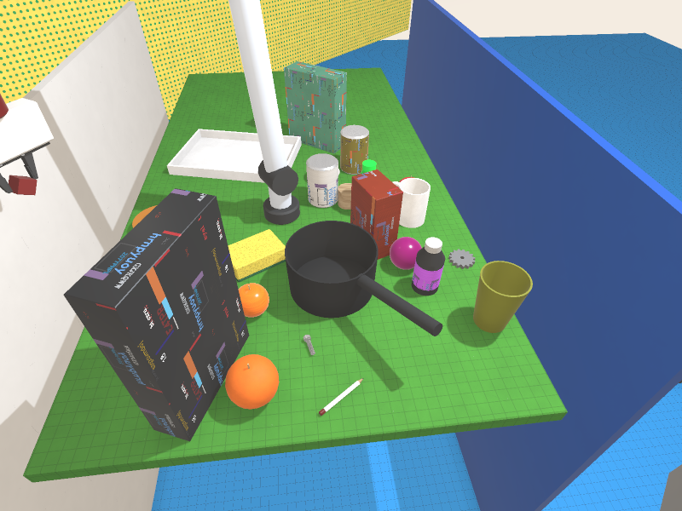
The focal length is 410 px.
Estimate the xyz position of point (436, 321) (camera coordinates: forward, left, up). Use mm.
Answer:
(599, -137, -95)

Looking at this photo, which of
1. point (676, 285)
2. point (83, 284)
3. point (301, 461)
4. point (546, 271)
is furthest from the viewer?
point (301, 461)

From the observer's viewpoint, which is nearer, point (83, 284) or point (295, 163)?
point (83, 284)

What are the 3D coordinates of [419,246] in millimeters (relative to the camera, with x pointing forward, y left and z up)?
(821, -156, 18)

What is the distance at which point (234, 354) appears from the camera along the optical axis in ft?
2.244

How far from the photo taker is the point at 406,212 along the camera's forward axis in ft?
3.044

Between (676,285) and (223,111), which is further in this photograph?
(223,111)

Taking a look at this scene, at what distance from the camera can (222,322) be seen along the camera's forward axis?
0.615 m

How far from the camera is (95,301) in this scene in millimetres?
396

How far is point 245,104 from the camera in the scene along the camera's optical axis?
144.6cm

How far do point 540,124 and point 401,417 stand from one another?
0.628 metres

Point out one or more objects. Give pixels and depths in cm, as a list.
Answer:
- pot (338,262): 86.0 cm
- tray (226,155): 118.1 cm
- box (315,104): 113.1 cm
- cylinder (344,196): 97.7 cm

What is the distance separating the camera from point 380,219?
31.41 inches

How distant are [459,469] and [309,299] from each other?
1018 millimetres

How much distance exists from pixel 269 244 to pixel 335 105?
18.75 inches

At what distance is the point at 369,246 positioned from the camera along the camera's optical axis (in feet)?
2.620

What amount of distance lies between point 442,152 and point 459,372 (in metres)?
0.910

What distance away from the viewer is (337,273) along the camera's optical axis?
0.836 metres
